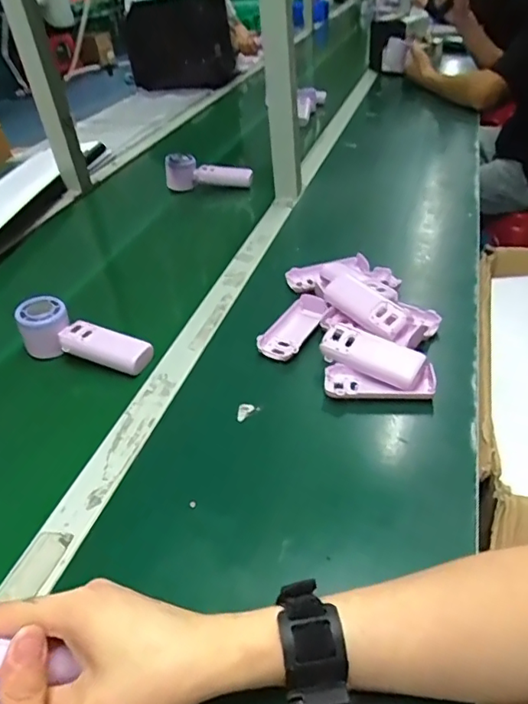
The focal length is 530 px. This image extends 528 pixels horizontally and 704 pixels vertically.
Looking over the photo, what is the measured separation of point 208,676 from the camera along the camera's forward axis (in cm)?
28.0

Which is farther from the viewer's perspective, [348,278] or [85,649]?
[348,278]

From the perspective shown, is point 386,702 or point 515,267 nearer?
point 386,702

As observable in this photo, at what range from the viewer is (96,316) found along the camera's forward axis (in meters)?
1.252

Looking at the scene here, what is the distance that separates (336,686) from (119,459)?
0.278 metres

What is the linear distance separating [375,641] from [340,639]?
22mm

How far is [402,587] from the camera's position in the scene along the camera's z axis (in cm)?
31.9

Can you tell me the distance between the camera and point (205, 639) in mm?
291

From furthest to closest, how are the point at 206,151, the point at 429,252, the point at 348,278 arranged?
the point at 206,151, the point at 429,252, the point at 348,278

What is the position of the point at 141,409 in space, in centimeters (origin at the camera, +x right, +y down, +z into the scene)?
(-12.6, 5.9, 54.9)

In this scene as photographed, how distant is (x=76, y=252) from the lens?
1.125m

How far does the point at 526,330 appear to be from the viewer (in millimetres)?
800

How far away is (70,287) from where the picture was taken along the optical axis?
3.838ft

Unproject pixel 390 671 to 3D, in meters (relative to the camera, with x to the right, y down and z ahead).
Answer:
(0.072, 0.181, 0.301)

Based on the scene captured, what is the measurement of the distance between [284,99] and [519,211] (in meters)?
0.823

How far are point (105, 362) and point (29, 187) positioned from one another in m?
0.597

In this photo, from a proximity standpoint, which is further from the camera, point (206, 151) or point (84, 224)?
point (206, 151)

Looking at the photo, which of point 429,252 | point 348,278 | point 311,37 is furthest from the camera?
point 311,37

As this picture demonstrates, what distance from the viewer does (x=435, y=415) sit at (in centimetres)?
51.5

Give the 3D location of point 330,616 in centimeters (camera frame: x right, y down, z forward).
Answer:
(3.8, 15.0, 30.1)

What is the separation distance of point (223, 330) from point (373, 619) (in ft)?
1.254

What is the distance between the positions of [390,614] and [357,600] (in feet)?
0.065

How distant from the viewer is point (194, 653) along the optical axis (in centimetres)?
28.4
